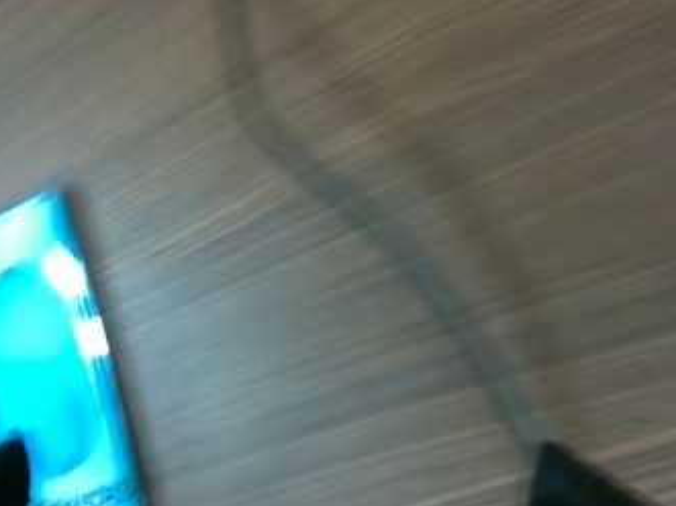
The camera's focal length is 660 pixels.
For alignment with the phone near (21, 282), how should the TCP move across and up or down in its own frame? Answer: Left by 11.8 cm, down by 7.4 cm
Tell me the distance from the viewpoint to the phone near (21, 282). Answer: 29.8 cm
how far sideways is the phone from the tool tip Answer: Left by 11.8 cm
